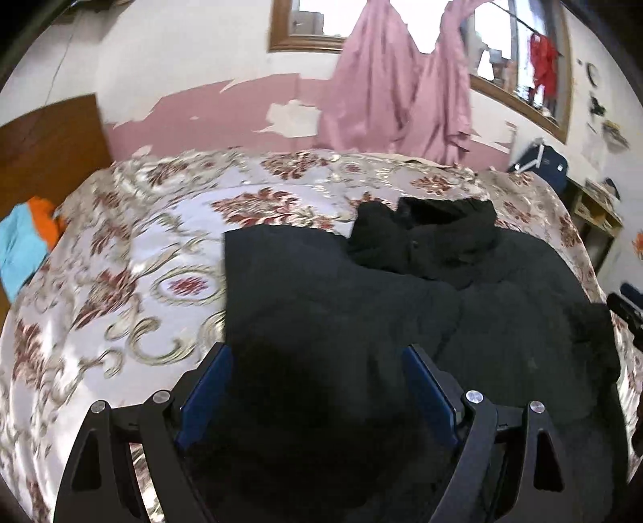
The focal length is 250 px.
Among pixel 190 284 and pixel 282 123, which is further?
pixel 282 123

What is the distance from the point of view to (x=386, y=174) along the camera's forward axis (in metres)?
0.694

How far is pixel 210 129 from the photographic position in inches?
34.65

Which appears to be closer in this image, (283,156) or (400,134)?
(283,156)

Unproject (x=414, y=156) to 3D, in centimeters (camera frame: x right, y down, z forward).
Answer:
(41.4, -52.4, 90.5)

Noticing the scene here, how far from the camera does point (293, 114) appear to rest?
34.07 inches

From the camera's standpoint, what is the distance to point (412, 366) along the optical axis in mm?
100

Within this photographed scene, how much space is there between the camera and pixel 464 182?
73.8cm

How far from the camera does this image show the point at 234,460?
104mm

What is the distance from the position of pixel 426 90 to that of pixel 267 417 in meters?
1.136

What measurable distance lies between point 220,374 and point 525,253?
392 millimetres

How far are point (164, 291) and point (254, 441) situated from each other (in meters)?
0.172

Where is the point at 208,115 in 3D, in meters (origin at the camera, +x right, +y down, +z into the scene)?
(-0.477, -0.719, 0.837)

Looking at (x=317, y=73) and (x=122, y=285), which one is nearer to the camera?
(x=122, y=285)

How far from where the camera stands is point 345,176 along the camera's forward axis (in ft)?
2.106

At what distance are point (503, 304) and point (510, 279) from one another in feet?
0.232

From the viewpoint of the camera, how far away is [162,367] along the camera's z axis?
152mm

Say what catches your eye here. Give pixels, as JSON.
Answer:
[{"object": "wood-framed window", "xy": [306, 42]}, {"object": "large black padded coat", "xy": [362, 306]}]
